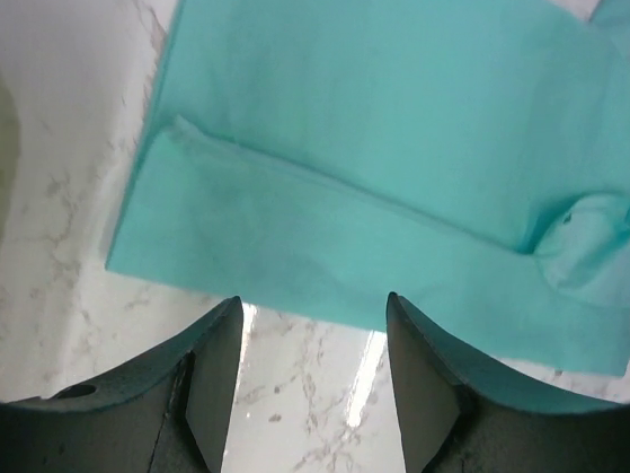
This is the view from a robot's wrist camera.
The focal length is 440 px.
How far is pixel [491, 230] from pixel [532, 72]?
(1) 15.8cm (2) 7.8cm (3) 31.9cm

1

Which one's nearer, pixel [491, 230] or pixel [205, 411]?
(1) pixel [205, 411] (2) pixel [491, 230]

1

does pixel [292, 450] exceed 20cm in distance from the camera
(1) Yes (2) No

1

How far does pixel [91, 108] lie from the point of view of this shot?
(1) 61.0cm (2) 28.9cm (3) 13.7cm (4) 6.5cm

2

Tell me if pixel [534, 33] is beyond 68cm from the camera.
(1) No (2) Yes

1

